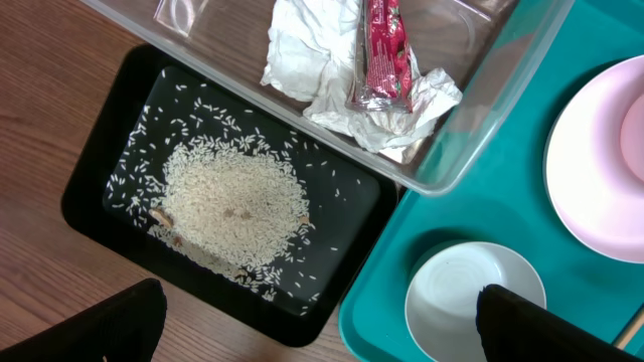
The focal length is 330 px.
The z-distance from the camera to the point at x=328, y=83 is 29.0 centimetres.
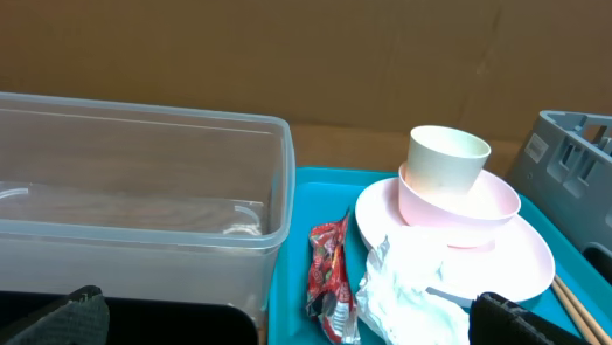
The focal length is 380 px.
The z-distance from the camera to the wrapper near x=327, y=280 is 28.7 centimetres.
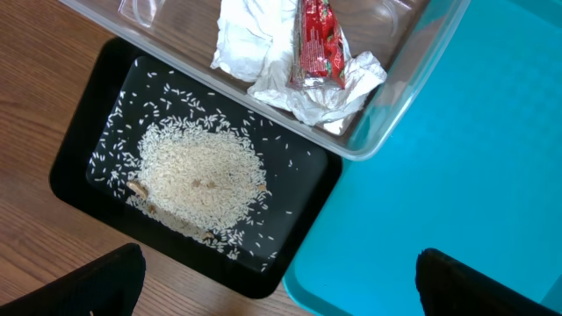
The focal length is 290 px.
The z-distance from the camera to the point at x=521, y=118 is 30.7 centimetres.
